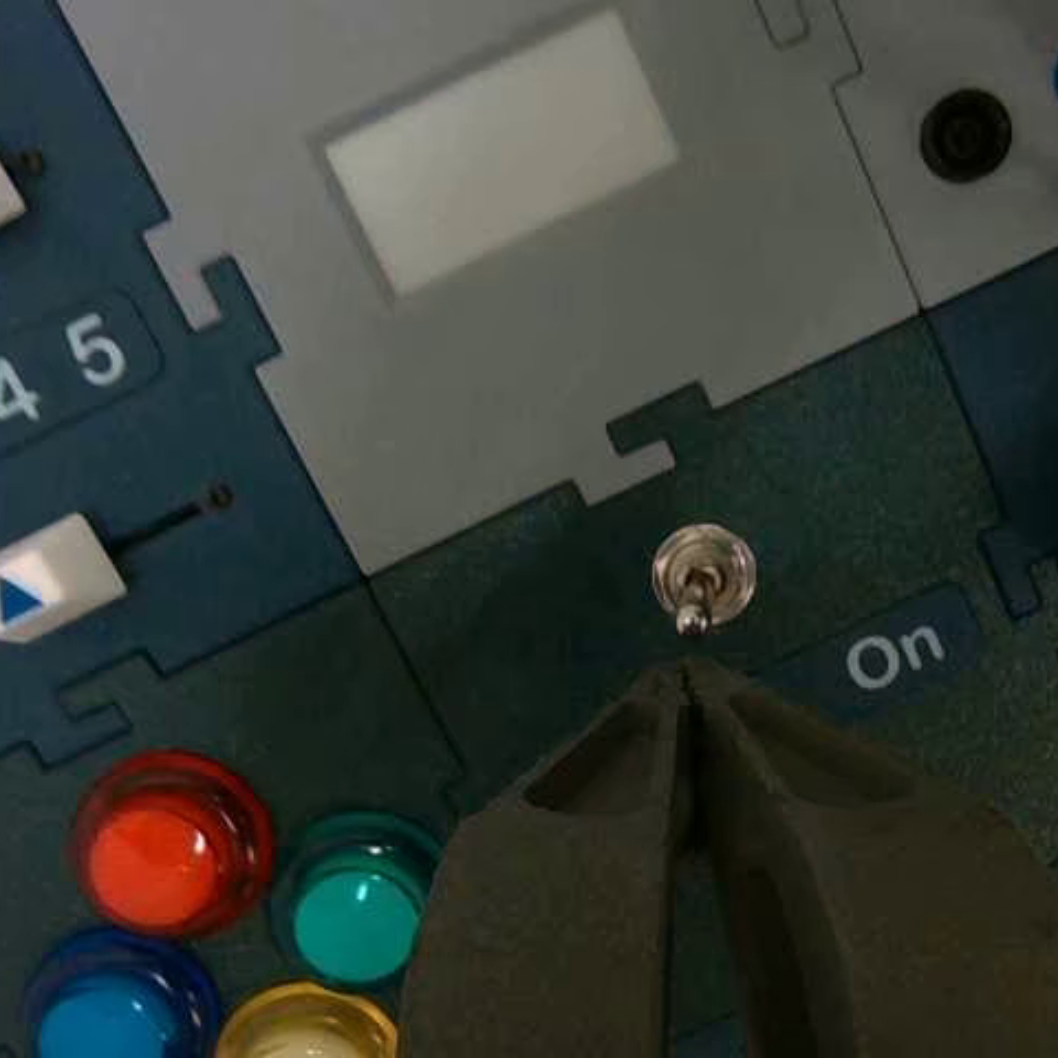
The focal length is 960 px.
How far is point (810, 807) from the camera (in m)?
0.087
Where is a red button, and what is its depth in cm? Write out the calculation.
Location: (173, 832)
Edges: (173, 752), (173, 935)
Span in pixels = 935 − 752 = 183 px
Actual span ≈ 2.9 cm
Depth = focal length × actual span ÷ span in pixels = 960 × 2.9 ÷ 183 = 15.2 cm
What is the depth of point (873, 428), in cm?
15.4
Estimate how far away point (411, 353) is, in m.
0.148
